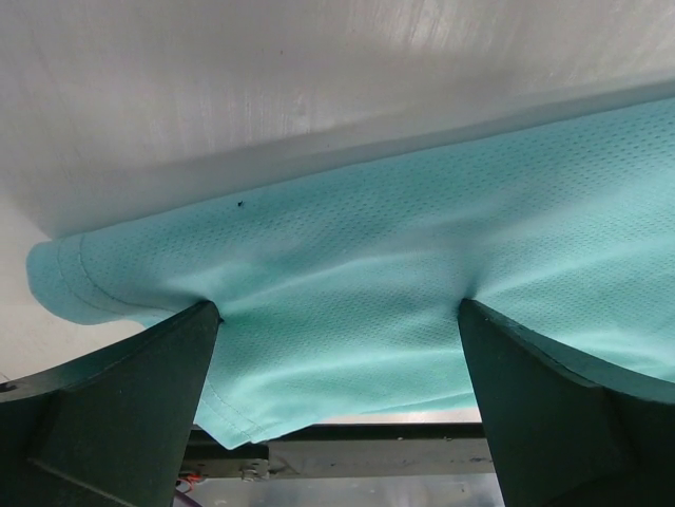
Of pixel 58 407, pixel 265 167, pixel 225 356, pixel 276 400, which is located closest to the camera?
pixel 58 407

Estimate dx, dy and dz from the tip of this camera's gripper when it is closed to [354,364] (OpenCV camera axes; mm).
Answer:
(8, 24, 15)

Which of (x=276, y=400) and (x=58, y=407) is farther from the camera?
(x=276, y=400)

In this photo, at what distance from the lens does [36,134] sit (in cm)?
8.6

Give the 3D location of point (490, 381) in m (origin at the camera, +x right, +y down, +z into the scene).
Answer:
(0.043, 0.034, 0.117)

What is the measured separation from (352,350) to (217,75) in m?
0.099

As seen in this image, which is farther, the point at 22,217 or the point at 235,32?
the point at 22,217

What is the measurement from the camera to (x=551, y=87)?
0.085 metres

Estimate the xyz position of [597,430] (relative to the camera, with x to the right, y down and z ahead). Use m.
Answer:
(0.043, 0.028, 0.068)

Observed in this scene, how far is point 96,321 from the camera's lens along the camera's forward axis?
0.427 ft

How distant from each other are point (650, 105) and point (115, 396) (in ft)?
0.432

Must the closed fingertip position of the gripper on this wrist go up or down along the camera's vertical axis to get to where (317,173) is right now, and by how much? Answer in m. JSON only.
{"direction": "up", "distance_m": 0.038}

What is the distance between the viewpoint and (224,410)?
0.173 m

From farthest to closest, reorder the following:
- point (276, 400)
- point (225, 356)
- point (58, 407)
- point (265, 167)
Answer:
1. point (276, 400)
2. point (225, 356)
3. point (265, 167)
4. point (58, 407)

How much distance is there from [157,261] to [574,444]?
105 millimetres

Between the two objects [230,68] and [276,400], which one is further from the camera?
[276,400]

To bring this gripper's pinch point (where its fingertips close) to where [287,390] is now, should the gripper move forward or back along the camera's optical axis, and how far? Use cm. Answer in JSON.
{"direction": "forward", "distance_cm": 2.4}

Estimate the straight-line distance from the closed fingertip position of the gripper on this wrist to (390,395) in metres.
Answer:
0.058

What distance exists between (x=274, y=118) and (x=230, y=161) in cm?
1.6

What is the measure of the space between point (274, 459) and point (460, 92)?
12.69 inches

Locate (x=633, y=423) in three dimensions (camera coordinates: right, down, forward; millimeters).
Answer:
(43, 24, 60)

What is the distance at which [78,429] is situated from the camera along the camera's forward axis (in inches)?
2.83

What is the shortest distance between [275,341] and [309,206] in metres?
0.059

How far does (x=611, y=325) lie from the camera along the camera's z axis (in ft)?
0.469

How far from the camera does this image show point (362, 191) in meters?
0.103

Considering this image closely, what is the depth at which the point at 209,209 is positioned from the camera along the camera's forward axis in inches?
4.25

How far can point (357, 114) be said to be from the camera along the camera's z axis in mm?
88
